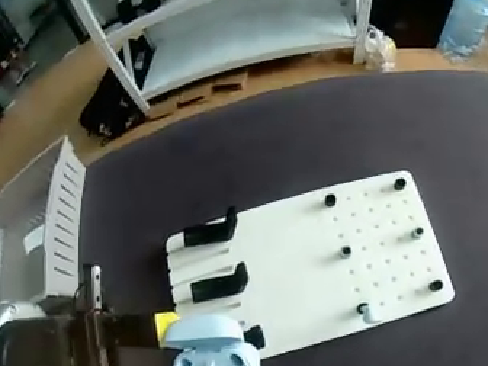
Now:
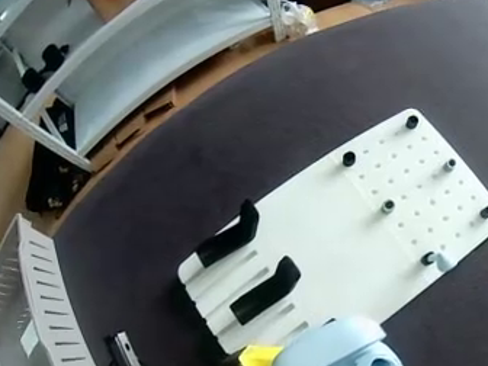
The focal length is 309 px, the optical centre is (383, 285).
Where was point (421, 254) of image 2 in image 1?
[358, 303]
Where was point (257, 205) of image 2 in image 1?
[239, 214]
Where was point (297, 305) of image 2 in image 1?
[242, 305]
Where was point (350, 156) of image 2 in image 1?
[332, 198]
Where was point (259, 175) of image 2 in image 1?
[257, 187]
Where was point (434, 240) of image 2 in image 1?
[376, 294]
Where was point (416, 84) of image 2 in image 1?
[423, 151]
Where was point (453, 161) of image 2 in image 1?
[421, 231]
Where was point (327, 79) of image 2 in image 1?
[347, 122]
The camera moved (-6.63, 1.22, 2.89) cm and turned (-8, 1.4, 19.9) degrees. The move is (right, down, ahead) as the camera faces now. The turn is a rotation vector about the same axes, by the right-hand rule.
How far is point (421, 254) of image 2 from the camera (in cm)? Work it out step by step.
Match in image 1: (358, 303)
Lens distortion: small
With the camera's turn undone = (358, 303) rotated by (8, -1.4, -19.9) degrees = (351, 269)
Disparity in x = 351 - 421 = -70 px
Pixels from centre = 351 - 383 = -32 px
Depth = (focal length * move right - pixels from centre * move ahead) / disparity = (309 * (-6.63) - (-32) * 2.89) / (-70) = (-2048.67 - (-92.48)) / (-70) = -1956.19 / (-70) = 27.9 cm
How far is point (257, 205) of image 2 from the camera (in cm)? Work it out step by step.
Match in image 1: (239, 214)
Lens distortion: too large to triangulate
Depth: about 26.4 cm
